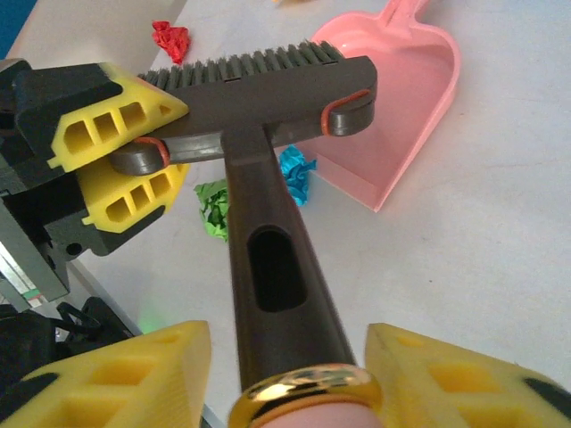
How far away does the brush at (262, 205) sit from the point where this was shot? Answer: It's 4.0 inches away.
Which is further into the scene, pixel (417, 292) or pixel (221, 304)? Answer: Pixel (221, 304) is further.
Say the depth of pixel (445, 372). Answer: 2.8 inches, roughly.
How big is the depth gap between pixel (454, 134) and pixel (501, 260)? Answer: It's 1.4 inches deeper.
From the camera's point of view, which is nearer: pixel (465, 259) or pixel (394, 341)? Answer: Should be pixel (394, 341).
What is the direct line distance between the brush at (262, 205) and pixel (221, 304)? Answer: Close to 8.5 inches.
